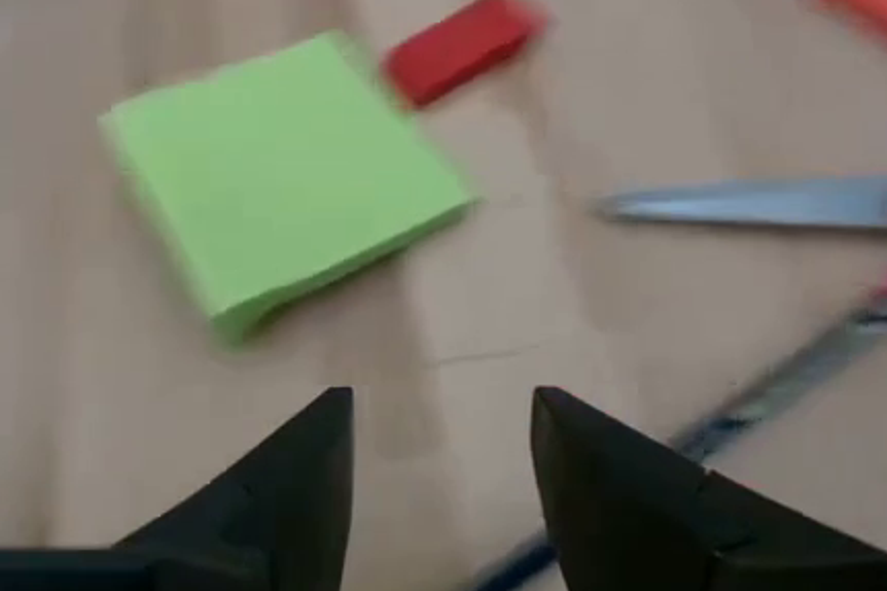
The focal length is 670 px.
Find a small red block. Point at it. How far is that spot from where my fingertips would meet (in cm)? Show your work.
Where the fingertips would meet: pixel (440, 413), depth ≈ 10.9 cm
Small red block: pixel (482, 36), depth ≈ 20.2 cm
Ahead = object depth - fingertip depth = 20.2 - 10.9 = 9.3 cm
Right of the fingertips ≈ 2.2 cm
Down from the fingertips ≈ -9.9 cm
Straight-line distance = √(ahead² + right² + down²) = √(9.3² + 2.2² + (-9.9)²) = 13.8 cm
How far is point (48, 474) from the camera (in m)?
0.160
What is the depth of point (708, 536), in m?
0.060
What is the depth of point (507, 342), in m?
0.167
